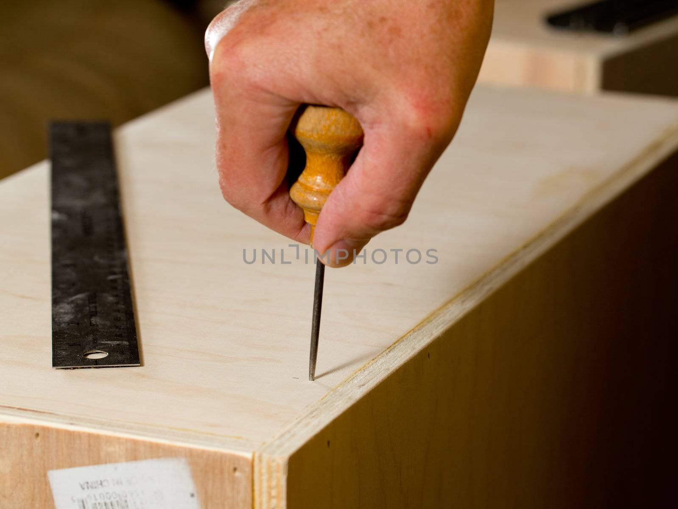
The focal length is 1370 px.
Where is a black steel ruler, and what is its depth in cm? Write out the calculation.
Position in the image: (88, 252)
Opposite edges: (78, 122), (96, 366)
Apparent size = sqrt((96 - 78)^2 + (366 - 122)^2) = 245 px
Physical size: about 11.0 cm
Distance from the camera = focal length * physical size / apparent size = 1370 * 11.0 / 245 = 61.5 cm
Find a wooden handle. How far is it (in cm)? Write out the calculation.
Position in the image: (323, 156)
Opposite edges: (311, 244), (334, 108)
Apparent size = sqrt((334 - 311)^2 + (244 - 108)^2) = 138 px
Physical size: about 4.6 cm
Distance from the camera = focal length * physical size / apparent size = 1370 * 4.6 / 138 = 45.7 cm
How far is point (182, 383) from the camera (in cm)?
49.8
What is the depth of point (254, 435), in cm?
46.2
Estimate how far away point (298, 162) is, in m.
0.482
